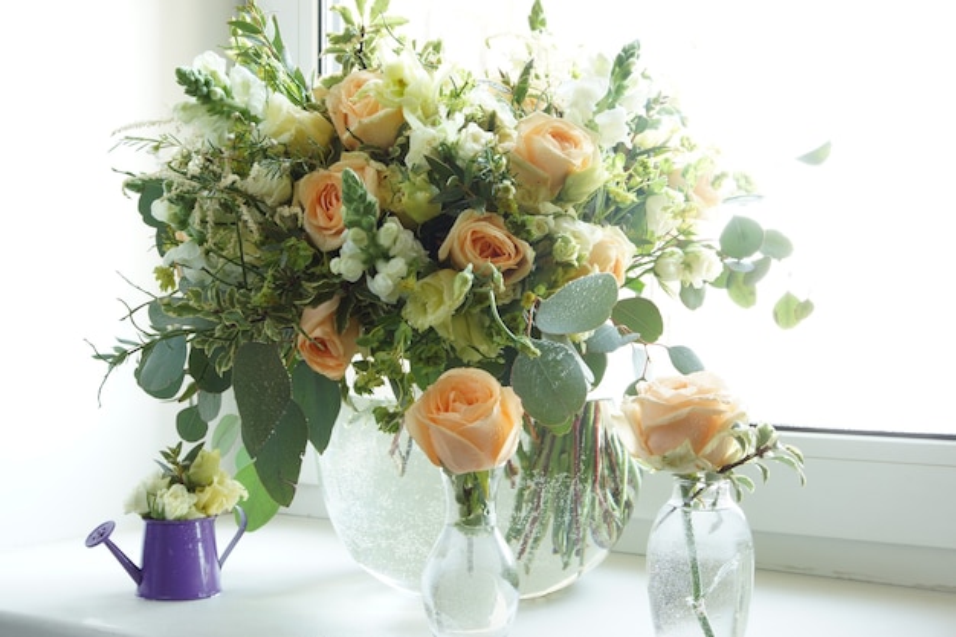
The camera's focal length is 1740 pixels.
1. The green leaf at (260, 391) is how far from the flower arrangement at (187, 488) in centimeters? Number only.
23.9
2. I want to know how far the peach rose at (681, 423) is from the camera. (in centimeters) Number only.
96.1
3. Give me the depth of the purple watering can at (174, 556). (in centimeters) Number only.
118.1
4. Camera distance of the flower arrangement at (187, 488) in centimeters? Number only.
119.0
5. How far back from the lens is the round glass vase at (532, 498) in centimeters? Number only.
110.2
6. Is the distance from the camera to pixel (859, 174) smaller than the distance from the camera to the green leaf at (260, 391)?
nope
